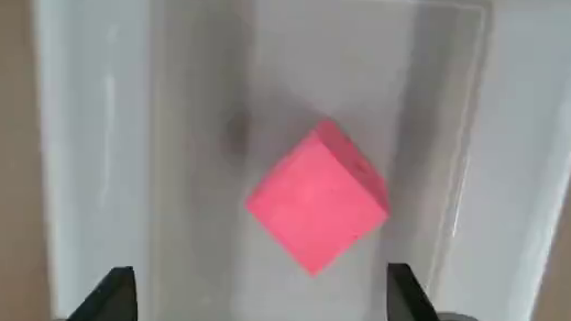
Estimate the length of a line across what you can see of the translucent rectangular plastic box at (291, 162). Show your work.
True size ≈ 23.9 cm
Opposite edges: (42, 142), (566, 185)
Apparent size = sqrt((566 - 42)^2 + (185 - 142)^2) = 526 px
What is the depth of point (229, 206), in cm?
30.8
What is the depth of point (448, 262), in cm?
30.0
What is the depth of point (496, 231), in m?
0.242
